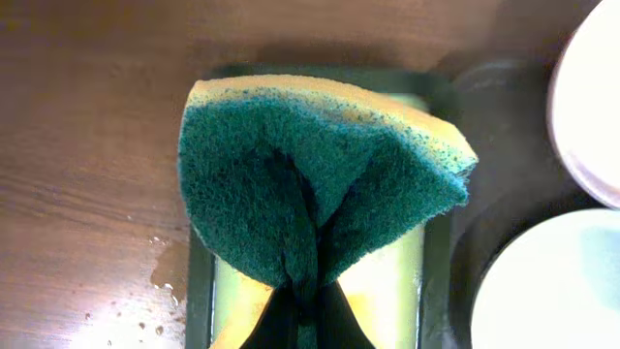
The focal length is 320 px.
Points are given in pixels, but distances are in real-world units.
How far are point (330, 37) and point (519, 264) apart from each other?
9.70 inches

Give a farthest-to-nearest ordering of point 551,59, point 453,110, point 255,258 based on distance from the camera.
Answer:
point 551,59
point 453,110
point 255,258

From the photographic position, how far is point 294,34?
10.64 inches

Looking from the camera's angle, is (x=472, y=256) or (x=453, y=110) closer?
(x=453, y=110)

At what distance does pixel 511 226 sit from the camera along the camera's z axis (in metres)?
0.258

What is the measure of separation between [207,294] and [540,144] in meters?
0.301

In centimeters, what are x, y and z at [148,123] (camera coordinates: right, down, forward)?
(-14.4, -4.6, 27.6)

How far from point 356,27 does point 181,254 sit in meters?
0.247

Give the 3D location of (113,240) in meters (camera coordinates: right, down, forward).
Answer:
(-0.175, 0.058, 0.276)

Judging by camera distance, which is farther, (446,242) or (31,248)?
(31,248)

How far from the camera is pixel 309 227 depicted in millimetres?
81

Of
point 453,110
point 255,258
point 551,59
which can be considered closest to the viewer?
point 255,258

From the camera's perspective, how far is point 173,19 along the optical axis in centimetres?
27.6

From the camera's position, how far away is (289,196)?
0.079 meters

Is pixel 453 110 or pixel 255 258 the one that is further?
pixel 453 110

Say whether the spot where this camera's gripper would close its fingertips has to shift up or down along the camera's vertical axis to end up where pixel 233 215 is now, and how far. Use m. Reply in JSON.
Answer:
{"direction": "up", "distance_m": 0.023}

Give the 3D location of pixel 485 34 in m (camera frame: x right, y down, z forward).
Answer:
(0.146, -0.118, 0.262)

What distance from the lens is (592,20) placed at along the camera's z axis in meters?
0.220

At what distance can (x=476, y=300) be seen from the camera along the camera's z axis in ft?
0.839

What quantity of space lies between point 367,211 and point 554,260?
0.862ft

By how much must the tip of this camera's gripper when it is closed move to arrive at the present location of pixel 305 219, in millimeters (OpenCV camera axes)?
(-1, -22, -15)

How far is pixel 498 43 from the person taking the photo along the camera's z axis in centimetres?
26.1

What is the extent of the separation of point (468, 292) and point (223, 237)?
0.249 meters

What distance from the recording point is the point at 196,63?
0.275 m

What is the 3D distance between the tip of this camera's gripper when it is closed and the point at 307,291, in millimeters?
14

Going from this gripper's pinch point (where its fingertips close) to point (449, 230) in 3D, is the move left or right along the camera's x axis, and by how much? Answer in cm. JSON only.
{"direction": "right", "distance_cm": 10.7}

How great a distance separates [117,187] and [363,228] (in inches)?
10.64
